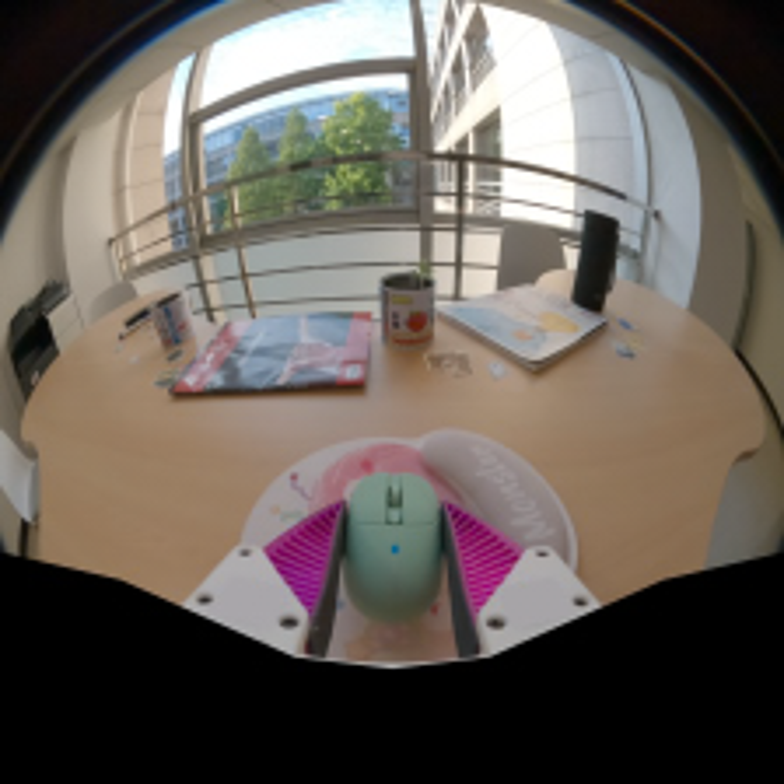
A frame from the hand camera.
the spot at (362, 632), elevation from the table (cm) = 0.0
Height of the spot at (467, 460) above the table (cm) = 1.9
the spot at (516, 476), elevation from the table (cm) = 2.1
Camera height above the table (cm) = 21.2
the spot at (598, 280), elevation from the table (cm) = 7.2
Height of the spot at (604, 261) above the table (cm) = 11.5
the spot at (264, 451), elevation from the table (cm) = 0.0
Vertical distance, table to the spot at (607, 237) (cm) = 16.8
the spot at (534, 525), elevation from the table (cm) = 2.2
